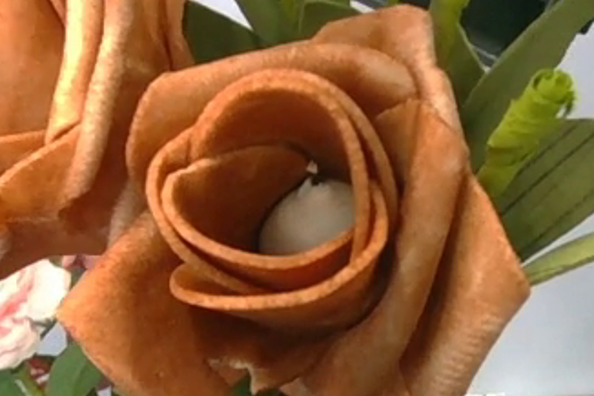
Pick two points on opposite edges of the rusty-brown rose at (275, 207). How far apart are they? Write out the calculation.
Physical size ≈ 4.2 cm
Edge pixels: (125, 148), (520, 304)
Size in the image = √((520 - 125)² + (304 - 148)²) = 425 px
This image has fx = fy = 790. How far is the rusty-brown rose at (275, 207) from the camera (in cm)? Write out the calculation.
Distance from the camera = focal length × physical size / size in the image = 790 × 4.2 / 425 = 7.8 cm
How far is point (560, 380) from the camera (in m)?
0.843
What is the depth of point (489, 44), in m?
0.229
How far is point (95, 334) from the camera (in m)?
0.078
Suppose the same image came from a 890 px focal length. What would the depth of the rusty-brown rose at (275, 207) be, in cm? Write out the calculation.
Distance from the camera = focal length × physical size / size in the image = 890 × 4.2 / 425 = 8.8 cm
